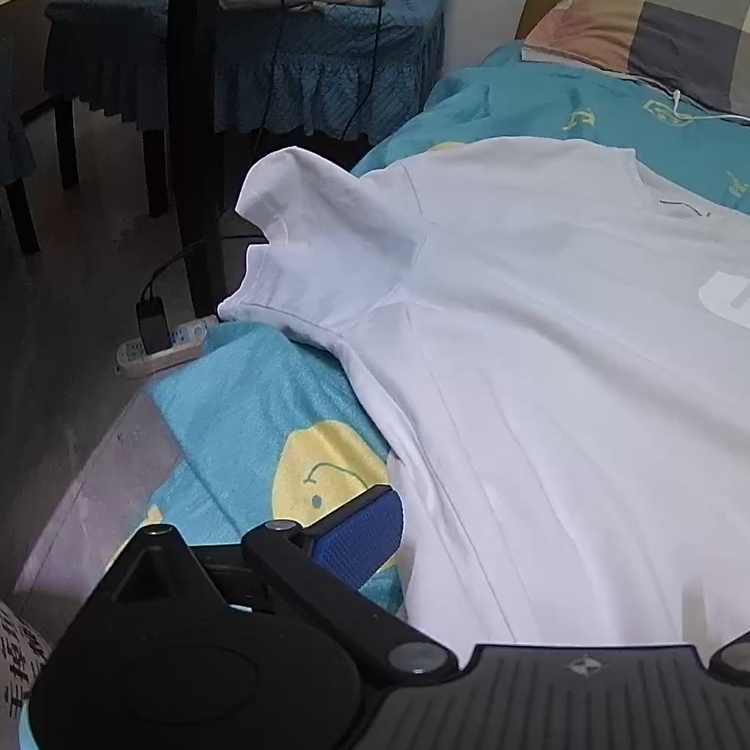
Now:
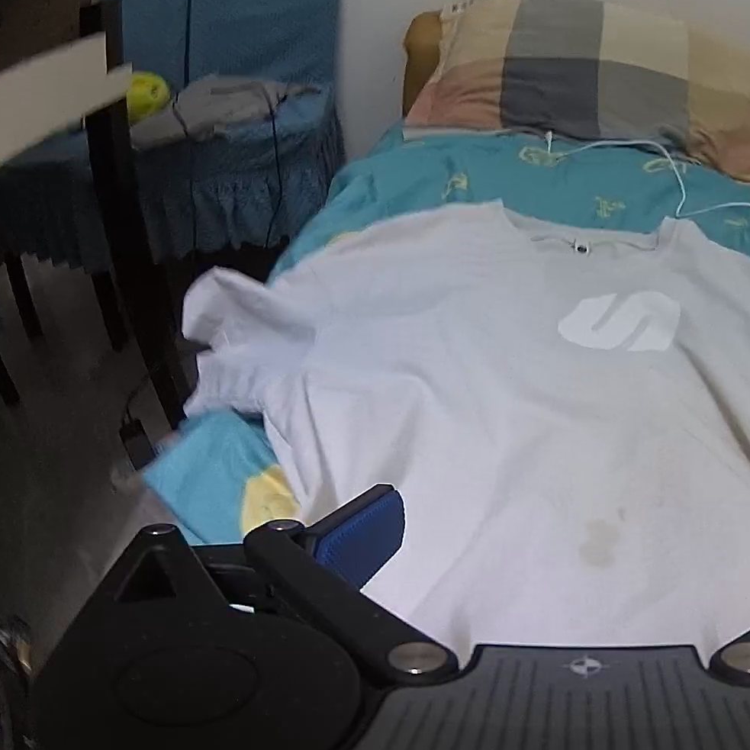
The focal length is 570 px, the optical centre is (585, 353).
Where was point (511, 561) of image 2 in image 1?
[631, 613]
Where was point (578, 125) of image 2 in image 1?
[708, 92]
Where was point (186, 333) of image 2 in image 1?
[240, 211]
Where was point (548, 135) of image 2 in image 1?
[676, 94]
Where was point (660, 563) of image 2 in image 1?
out of view
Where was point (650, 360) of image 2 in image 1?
out of view
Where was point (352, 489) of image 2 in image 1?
[440, 481]
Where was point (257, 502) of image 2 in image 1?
[297, 465]
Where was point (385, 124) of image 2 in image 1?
[495, 43]
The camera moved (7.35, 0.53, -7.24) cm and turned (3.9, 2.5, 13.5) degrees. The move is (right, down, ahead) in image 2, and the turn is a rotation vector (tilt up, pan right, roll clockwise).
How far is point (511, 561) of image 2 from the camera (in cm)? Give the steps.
Match in image 1: (631, 613)
Lens distortion: too large to triangulate
Depth by eye ≈ 27.9 cm
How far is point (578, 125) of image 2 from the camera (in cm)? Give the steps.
Match in image 1: (708, 92)
Lens distortion: too large to triangulate
Depth by eye ≈ 91.1 cm
